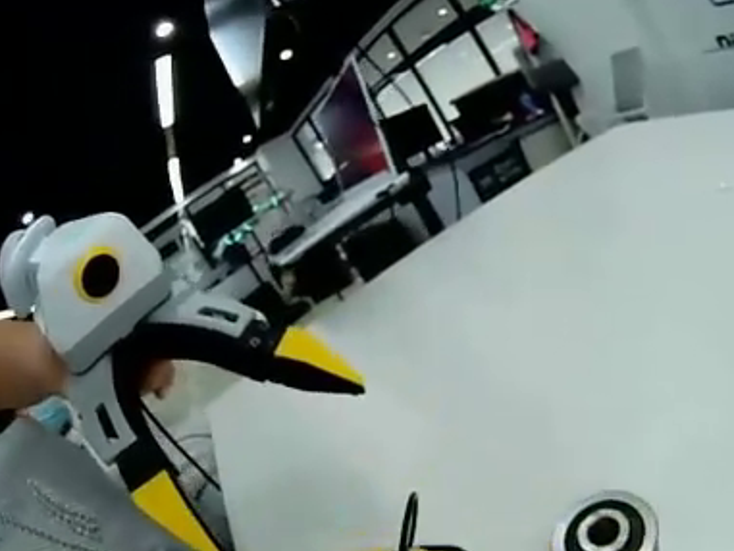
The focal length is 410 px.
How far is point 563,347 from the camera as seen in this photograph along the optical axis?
24.8 centimetres

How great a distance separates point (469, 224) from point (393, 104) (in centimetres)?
404.7

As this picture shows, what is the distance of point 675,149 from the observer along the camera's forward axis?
521 mm

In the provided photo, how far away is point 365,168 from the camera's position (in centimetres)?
77.8

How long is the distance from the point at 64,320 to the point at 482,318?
313 mm

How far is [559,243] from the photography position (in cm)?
40.8

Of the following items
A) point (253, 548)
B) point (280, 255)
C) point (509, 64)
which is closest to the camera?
point (253, 548)

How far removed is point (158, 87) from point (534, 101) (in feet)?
8.58

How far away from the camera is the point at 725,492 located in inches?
3.82

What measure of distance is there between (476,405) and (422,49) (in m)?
4.24

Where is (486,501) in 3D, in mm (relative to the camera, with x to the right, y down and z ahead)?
(57, 109, 169)

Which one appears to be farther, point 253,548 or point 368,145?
point 368,145

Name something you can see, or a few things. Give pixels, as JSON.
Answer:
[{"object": "thin black rubber ring", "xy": [411, 523]}]

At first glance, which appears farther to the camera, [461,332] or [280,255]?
[280,255]

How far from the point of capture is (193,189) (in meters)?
4.91

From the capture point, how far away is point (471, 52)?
3287 millimetres

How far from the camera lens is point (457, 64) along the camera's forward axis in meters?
3.48

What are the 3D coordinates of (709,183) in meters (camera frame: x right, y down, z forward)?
(0.392, -0.131, 0.346)
